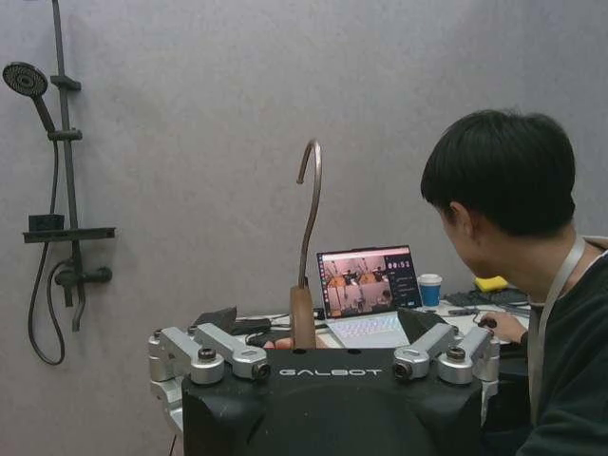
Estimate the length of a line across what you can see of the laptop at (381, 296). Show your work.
Physical size: about 31.1 cm
Edges: (324, 303), (419, 293)
Size in the image = sqrt((419 - 324)^2 + (303 - 293)^2) = 96 px
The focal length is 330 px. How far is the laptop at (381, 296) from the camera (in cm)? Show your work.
Depth = focal length * physical size / size in the image = 330 * 31.1 / 96 = 106.9 cm
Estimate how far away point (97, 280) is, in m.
1.105
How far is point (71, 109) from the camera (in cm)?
111.2
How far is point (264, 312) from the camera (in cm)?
117.7
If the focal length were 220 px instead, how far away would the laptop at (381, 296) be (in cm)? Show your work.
Depth = focal length * physical size / size in the image = 220 * 31.1 / 96 = 71.3 cm
